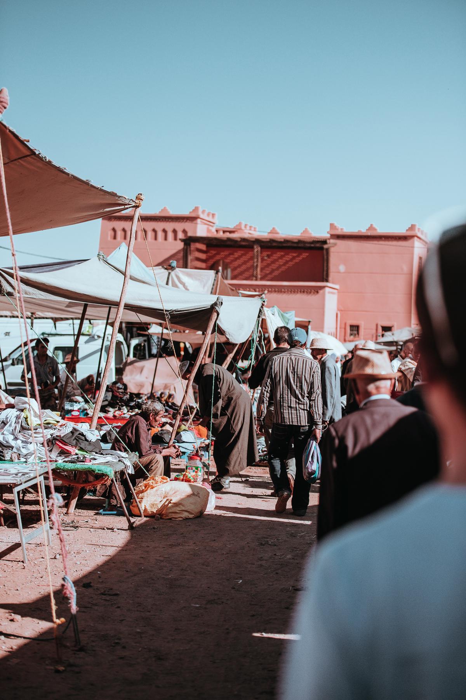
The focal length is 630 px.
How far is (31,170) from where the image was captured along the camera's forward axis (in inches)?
198

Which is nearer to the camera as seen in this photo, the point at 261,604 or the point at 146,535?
the point at 261,604

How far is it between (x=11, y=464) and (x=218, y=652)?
2.83 m

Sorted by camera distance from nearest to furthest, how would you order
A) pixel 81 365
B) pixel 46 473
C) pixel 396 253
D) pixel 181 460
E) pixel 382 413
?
pixel 382 413, pixel 46 473, pixel 181 460, pixel 81 365, pixel 396 253

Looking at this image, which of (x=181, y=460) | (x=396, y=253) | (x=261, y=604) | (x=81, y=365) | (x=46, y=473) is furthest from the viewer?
(x=396, y=253)

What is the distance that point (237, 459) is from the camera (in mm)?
7773

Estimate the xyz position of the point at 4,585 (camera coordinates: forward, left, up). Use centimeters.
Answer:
(429, 157, -161)

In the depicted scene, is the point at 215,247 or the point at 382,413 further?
the point at 215,247

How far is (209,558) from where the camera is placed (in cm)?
508

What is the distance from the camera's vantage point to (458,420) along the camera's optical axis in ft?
2.46

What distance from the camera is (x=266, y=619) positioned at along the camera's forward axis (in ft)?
12.6

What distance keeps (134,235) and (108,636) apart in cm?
431

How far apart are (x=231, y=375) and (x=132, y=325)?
41.8 ft

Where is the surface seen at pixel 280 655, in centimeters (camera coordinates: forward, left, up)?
(335, -25, -163)

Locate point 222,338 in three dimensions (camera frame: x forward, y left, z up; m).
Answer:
(11.27, 0.19, 0.20)

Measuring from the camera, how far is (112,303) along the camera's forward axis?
800 centimetres

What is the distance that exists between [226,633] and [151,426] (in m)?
4.10

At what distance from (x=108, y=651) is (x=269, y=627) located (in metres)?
0.96

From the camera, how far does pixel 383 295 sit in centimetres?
2778

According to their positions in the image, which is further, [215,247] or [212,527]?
[215,247]

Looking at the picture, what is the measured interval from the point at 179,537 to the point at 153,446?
173 cm

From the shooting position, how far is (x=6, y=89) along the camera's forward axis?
4.20 meters

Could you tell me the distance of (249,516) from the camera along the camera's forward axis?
6.56m
